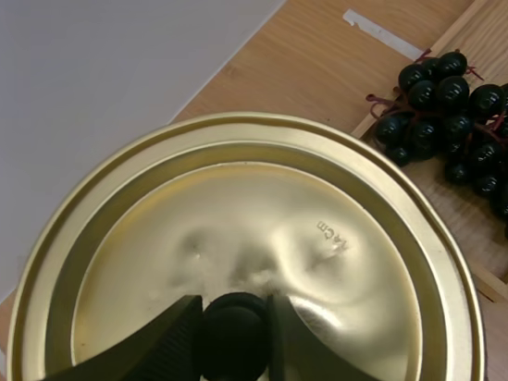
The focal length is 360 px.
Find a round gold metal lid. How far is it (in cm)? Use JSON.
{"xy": [258, 203], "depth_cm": 14.4}
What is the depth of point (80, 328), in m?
0.143
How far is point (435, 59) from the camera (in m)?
0.257
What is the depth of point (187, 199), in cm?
14.6
